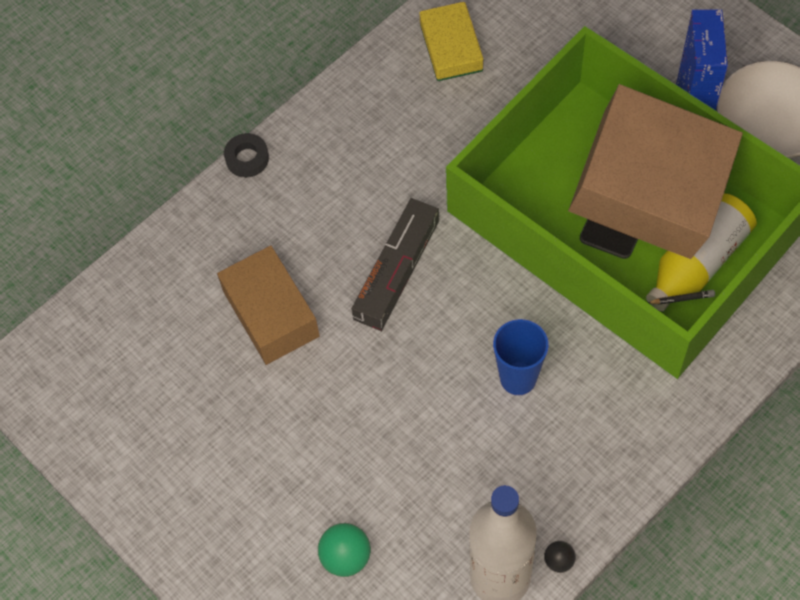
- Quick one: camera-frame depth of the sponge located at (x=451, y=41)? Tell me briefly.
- The depth is 216 cm.
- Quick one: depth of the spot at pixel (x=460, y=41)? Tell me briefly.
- The depth is 216 cm.
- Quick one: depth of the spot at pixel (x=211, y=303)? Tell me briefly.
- The depth is 203 cm.
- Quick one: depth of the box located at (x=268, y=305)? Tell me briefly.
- The depth is 195 cm.
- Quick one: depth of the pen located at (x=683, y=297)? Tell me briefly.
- The depth is 194 cm.
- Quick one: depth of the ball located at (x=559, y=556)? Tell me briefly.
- The depth is 181 cm.
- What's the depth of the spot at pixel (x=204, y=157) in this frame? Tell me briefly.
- Looks like 286 cm.
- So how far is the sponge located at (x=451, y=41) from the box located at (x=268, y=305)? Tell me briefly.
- About 51 cm, straight-line.
